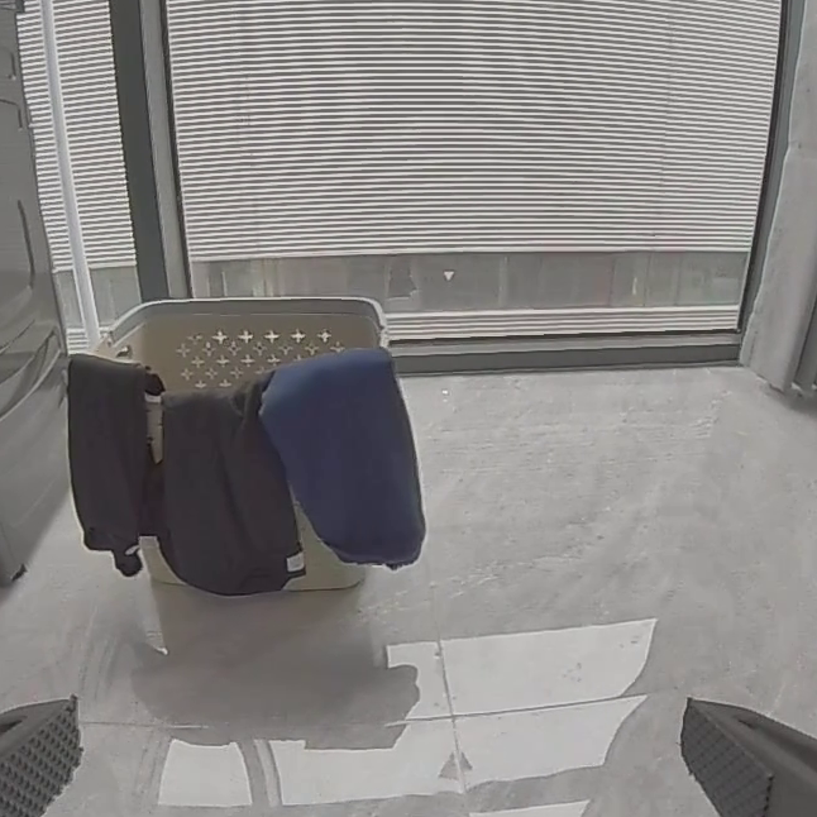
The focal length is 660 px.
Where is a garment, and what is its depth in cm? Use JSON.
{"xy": [340, 429], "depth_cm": 72.4}
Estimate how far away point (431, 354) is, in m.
1.529
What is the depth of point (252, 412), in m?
0.738
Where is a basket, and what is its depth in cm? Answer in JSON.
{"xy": [197, 340], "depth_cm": 98.4}
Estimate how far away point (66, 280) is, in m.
1.449
